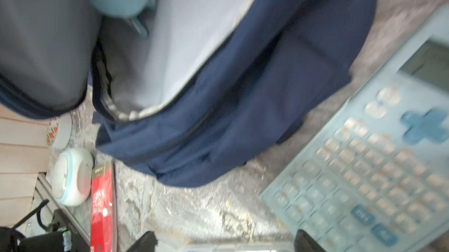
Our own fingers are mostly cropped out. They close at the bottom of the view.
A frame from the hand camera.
Operator: Compute the distance along the gripper's forward axis from the finger tips to the red packet. A rough figure will do.
Robot: 129mm.
Operator: Before grasping the red packet, should you move the gripper right?
Robot: No.
